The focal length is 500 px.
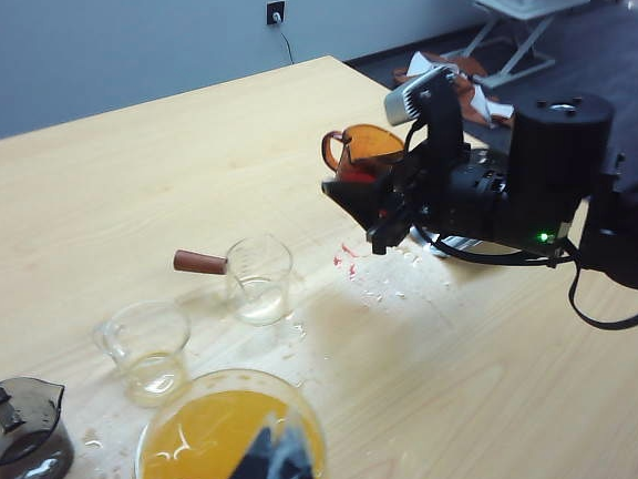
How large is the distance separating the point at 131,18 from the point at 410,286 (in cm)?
170.7

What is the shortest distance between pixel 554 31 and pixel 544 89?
1.079m

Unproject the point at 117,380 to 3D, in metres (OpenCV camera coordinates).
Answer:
(-0.161, 0.113, 0.405)

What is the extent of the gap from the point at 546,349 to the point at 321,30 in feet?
7.582

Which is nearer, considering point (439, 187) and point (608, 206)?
point (608, 206)

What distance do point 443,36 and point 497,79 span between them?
1.915 ft

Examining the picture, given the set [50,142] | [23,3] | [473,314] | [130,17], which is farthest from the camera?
[130,17]

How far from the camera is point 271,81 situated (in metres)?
0.827

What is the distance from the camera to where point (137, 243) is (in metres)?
0.522

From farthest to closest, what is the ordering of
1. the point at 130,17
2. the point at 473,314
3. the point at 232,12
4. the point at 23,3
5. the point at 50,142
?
the point at 232,12, the point at 130,17, the point at 23,3, the point at 50,142, the point at 473,314

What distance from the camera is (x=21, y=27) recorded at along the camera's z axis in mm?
1582

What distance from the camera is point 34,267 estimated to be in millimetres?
482

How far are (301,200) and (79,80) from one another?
5.078 feet

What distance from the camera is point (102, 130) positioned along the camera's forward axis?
0.668m

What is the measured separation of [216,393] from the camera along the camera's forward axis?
195 millimetres

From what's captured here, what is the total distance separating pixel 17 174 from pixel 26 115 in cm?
138.9

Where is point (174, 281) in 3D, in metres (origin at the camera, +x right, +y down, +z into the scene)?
(-0.140, 0.040, 0.490)

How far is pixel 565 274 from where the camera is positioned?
56.2cm

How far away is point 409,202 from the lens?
0.404 m

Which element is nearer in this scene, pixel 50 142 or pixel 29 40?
pixel 50 142

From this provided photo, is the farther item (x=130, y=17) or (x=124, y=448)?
(x=130, y=17)

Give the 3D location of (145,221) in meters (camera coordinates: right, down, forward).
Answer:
(-0.187, -0.020, 0.548)

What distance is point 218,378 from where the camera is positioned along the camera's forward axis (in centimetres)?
20.0
